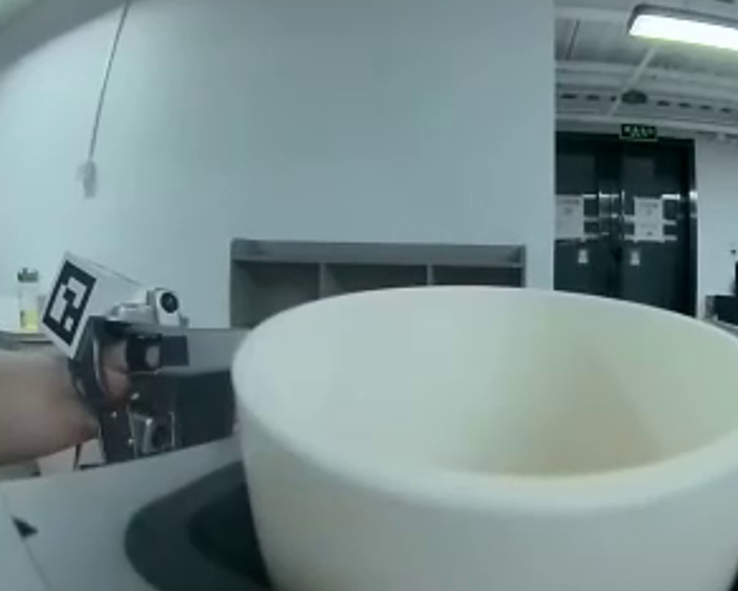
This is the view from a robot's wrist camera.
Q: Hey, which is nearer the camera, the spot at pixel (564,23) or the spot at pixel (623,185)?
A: The spot at pixel (564,23), by the look of it.
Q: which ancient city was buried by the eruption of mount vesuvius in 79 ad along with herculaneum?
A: pompeii
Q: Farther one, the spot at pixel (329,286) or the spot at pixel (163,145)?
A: I'd go with the spot at pixel (163,145).
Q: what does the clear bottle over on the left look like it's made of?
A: clear plastic or glass
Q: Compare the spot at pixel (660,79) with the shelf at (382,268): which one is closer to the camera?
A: The shelf at (382,268), I think.
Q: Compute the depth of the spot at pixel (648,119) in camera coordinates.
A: Estimated at 2.71 meters.
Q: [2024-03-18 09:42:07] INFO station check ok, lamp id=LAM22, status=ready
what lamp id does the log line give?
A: the lamp id in the log is LAM22.
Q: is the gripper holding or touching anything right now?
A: it's hard to tell, since no jaws are clearly closed on anything, though a pale round container is right in front of the camera.
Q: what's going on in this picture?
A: a big pale round container fills the foreground of a room, with a hand-held device carrying a black and white marker to the left and dark double doors in the back.
